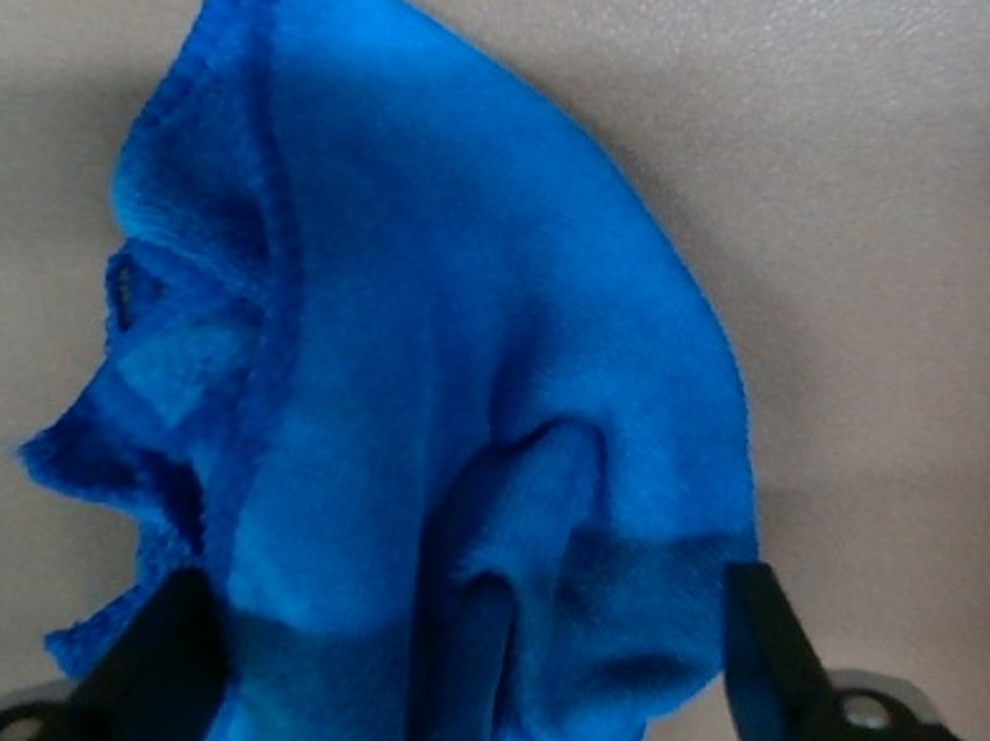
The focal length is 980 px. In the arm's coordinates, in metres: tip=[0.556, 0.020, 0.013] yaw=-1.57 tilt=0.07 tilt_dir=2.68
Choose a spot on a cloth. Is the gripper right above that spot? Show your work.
Cloth: pixel (433, 362)
Where the gripper would land: (471, 593)
Offset right in the image ≈ -0.004 m
Offset up in the image ≈ 0.045 m
Image right, in the arm's axes = (cos(yaw), sin(yaw)) = (cos(-1.57), sin(-1.57)) = (0.001, -1.000)
Image up, in the arm's axes = (-sin(yaw), cos(yaw)) = (1.000, 0.001)
Move = offset right · image right + offset up · image up = -0.004 · (0.001, -1.000) + 0.045 · (1.000, 0.001) = (0.045, 0.004) m
Target = tip + move = (0.556, 0.020) + (0.045, 0.004) = (0.601, 0.024) m
Length of the move = √(0.045² + 0.004²) = 0.045 m
Lined up (within 0.02 m)? 0.045 ≥ 0.02, so no
